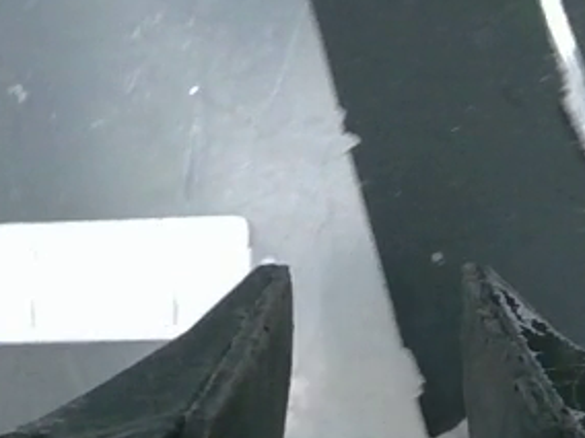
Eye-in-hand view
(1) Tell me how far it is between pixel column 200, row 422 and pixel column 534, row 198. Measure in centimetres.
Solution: I'd say 10.9 cm.
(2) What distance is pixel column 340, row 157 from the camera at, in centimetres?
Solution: Somewhere near 18.3 cm.
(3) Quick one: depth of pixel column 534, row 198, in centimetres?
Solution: 17.4 cm.
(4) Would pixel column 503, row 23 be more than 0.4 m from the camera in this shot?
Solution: No
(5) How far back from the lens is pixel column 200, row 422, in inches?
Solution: About 3.3 in.
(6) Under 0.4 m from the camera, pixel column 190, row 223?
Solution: Yes
